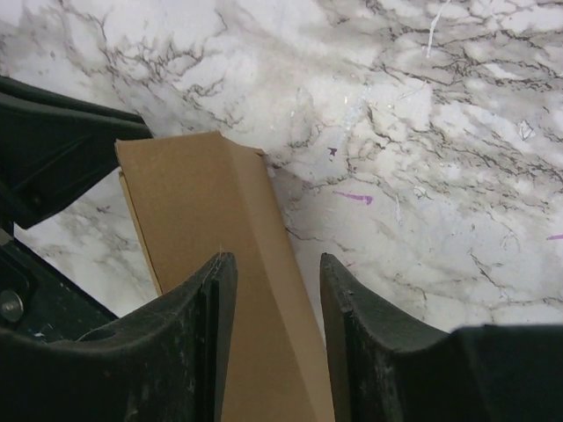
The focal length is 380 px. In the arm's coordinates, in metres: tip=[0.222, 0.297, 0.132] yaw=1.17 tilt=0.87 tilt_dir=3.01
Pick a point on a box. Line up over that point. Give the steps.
Box: at (195, 180)
Where the gripper would land: (335, 232)
Error right in the image ≈ -0.048 m
Error up in the image ≈ 0.034 m
Image right, in the arm's axes = (cos(yaw), sin(yaw)) = (cos(1.17), sin(1.17)) = (0.390, 0.921)
Image up, in the arm's axes = (-sin(yaw), cos(yaw)) = (-0.921, 0.390)
Move = error right * image right + error up * image up = -0.048 * (0.390, 0.921) + 0.034 * (-0.921, 0.390) = (-0.050, -0.031) m
Target = tip + move = (0.222, 0.297) + (-0.050, -0.031) = (0.172, 0.266) m
Distance to move = sqrt((-0.050)^2 + (-0.031)^2) = 0.059 m
Lined up before moving (within 0.02 m)? 0.059 >= 0.02, so no
